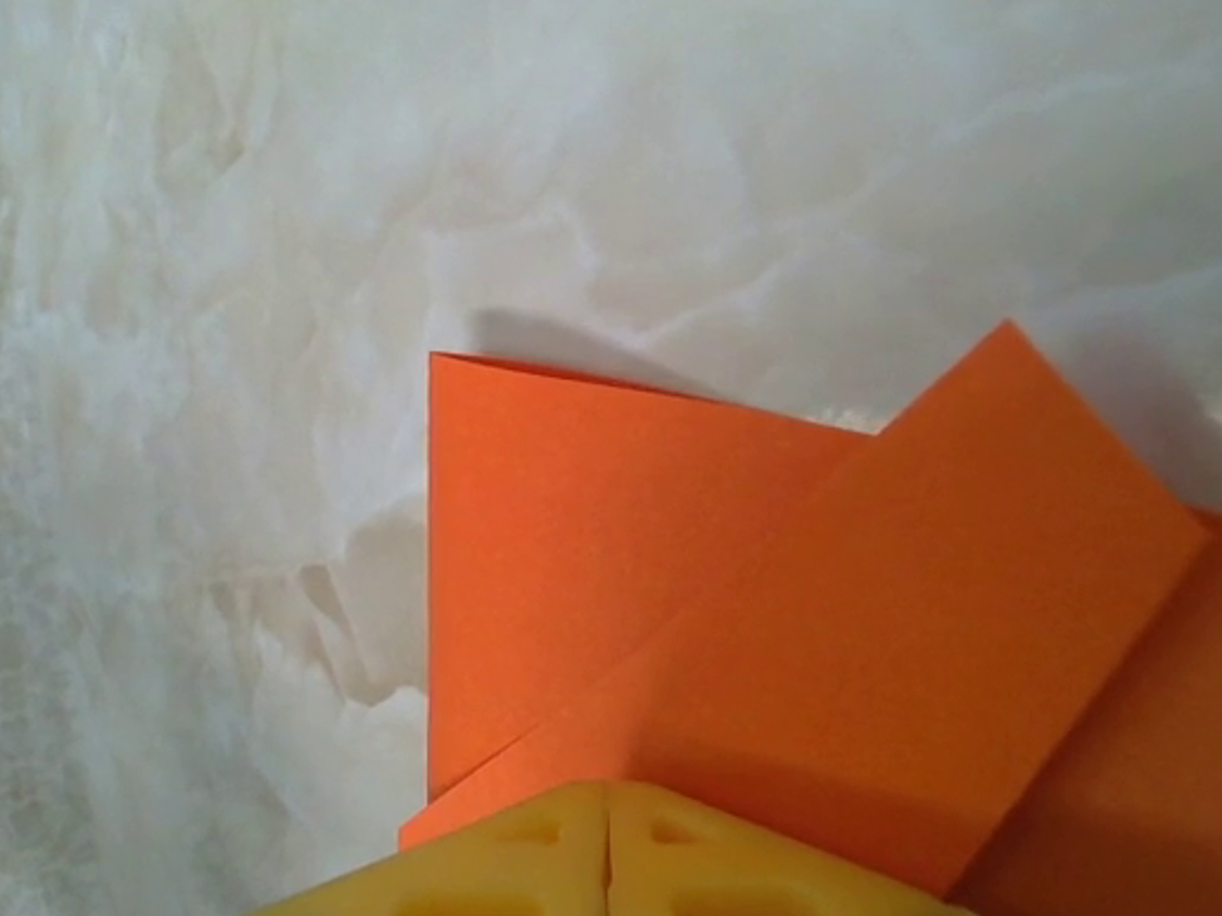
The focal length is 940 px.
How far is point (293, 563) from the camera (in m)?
0.144
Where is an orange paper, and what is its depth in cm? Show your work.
Pixel: (862, 691)
Endpoints: (713, 585), (965, 865)
Span in the image = sqrt((965 - 713)^2 + (865 - 585)^2) = 377 px
True span ≈ 2.9 cm
Depth = focal length * true span / span in the image = 940 * 2.9 / 377 = 7.2 cm
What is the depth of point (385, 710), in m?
0.129
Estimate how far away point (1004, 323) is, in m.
0.064
